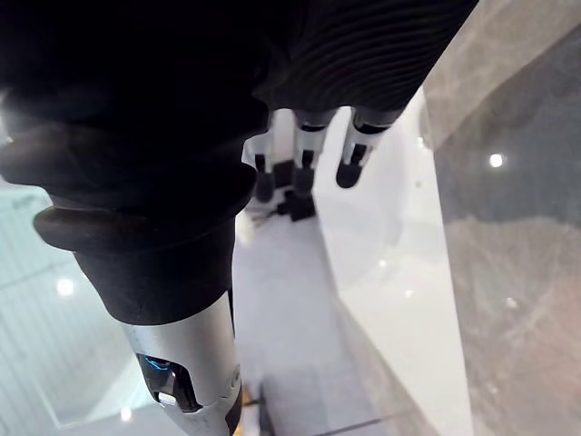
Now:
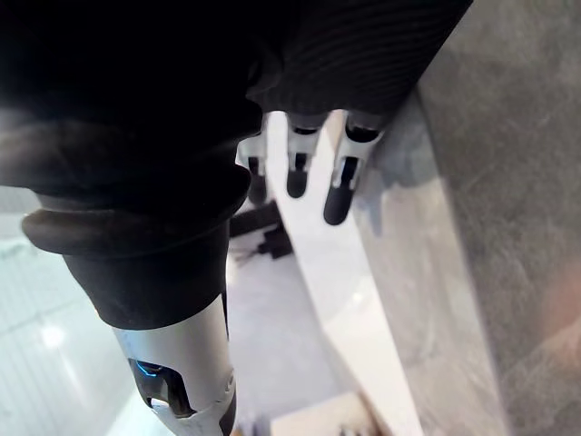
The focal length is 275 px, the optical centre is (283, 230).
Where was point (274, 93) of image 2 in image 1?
on the gripper
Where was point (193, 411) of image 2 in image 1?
on the gripper
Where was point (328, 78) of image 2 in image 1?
on the gripper
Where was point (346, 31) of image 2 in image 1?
on the gripper
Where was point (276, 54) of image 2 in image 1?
on the gripper
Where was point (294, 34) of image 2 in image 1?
on the gripper
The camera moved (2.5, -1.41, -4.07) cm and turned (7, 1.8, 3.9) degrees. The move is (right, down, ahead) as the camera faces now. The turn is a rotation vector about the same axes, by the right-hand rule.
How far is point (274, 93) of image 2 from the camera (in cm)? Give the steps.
Same point in image 1: it moves with the camera, so can't triangulate
Estimated depth ≈ 8.8 cm
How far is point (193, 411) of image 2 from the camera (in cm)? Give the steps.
Same point in image 1: it moves with the camera, so can't triangulate
Estimated depth ≈ 8.6 cm
